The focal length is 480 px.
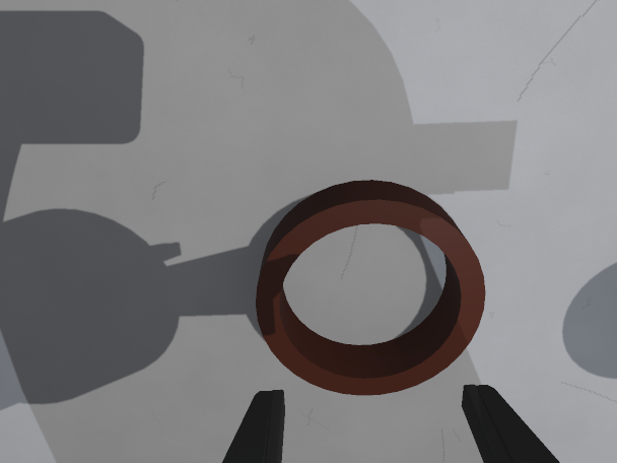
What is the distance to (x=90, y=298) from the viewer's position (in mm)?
229

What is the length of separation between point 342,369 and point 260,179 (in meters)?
0.094

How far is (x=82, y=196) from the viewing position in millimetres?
208

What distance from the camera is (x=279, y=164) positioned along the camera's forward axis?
0.202 meters

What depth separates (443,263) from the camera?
22.1cm

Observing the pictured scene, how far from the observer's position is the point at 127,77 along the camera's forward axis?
0.187 m

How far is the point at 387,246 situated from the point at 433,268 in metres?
0.025

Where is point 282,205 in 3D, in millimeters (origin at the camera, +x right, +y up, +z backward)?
(-11, 11, -209)

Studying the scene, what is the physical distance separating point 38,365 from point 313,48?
8.09 inches

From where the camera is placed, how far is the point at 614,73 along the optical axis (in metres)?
0.186

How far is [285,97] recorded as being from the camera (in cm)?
19.0

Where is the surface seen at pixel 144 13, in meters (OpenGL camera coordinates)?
(-0.061, 0.081, -0.178)

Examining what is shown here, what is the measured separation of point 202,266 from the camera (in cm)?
22.2

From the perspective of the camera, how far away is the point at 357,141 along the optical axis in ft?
0.648

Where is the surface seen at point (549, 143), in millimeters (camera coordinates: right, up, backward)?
(99, 36, -198)
